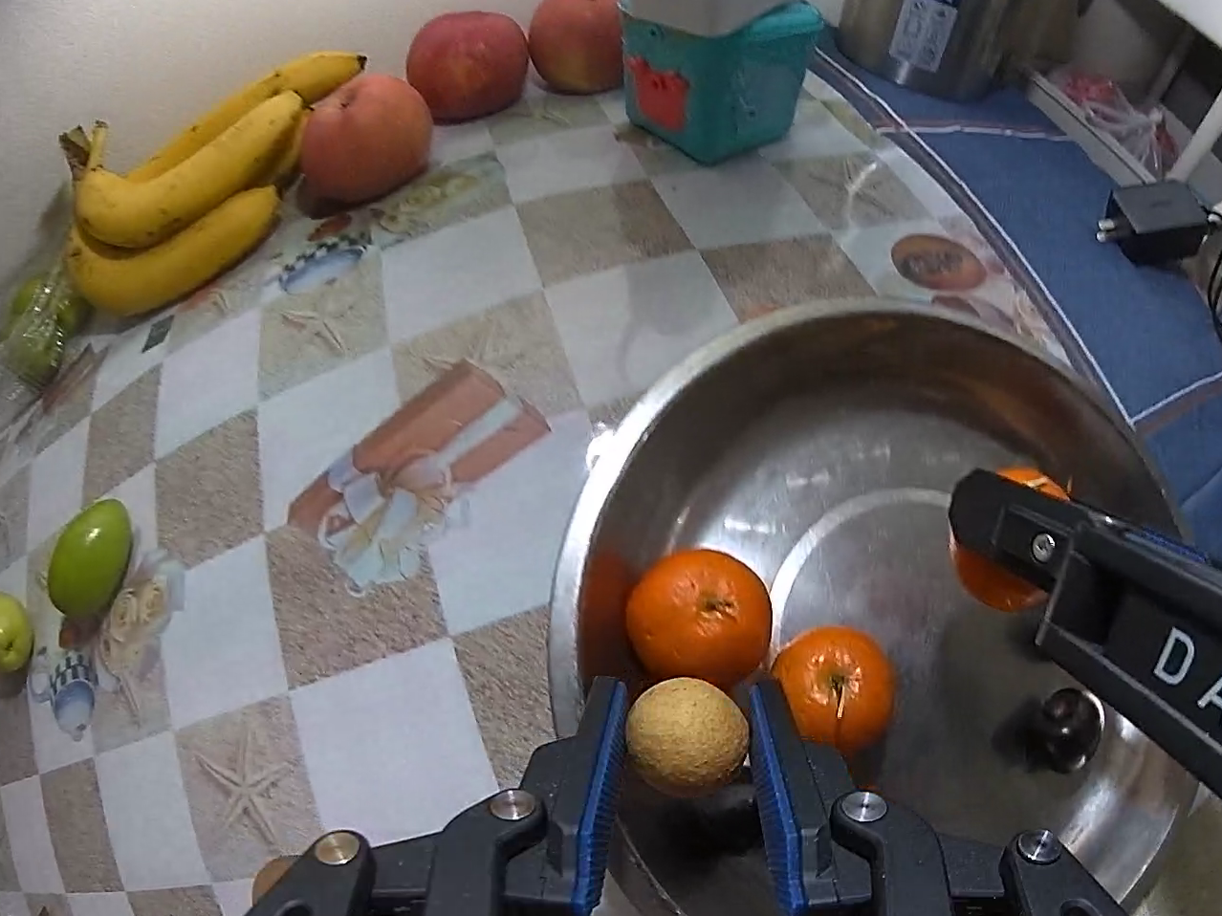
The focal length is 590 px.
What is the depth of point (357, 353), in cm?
20.6
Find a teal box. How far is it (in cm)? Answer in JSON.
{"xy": [720, 97], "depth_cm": 21.2}
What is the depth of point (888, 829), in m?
0.07
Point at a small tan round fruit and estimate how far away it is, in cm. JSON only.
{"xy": [688, 735], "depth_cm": 10.9}
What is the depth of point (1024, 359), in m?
0.18
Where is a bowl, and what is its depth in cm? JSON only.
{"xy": [805, 447], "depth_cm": 19.8}
